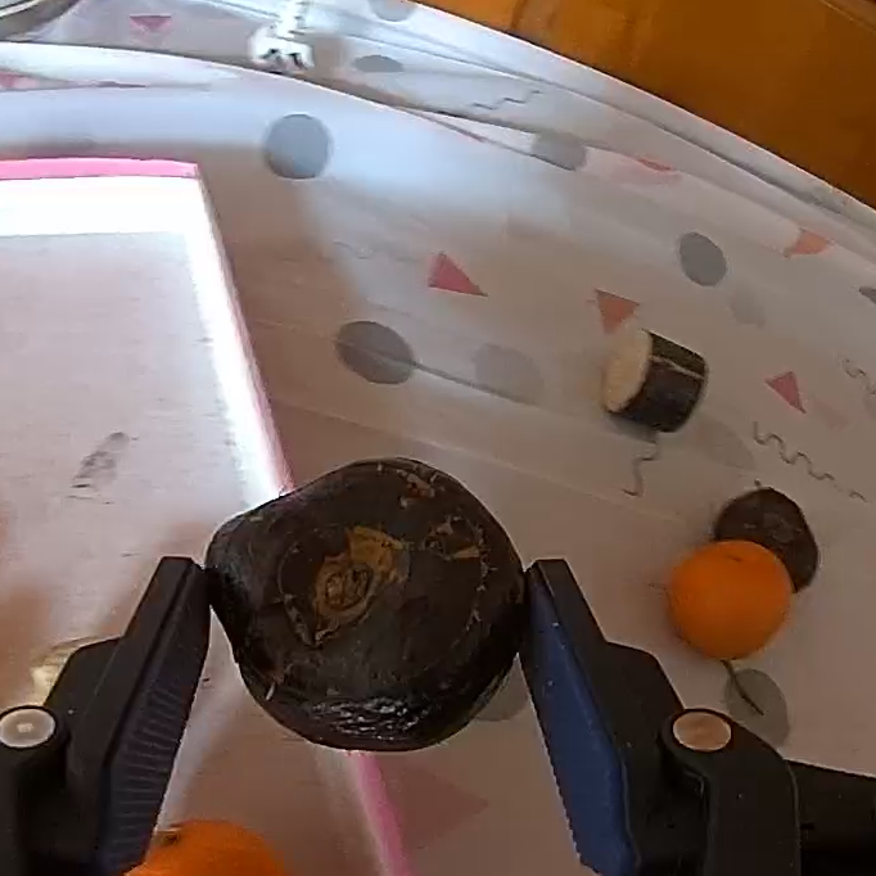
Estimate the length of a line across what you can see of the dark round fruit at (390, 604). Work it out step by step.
True span ≈ 4.4 cm
Endpoints: (240, 677), (513, 545)
Span in the image = √((513 - 240)² + (677 - 545)²) = 303 px
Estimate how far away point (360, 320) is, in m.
0.291
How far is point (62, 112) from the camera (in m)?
0.313
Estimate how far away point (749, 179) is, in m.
0.451
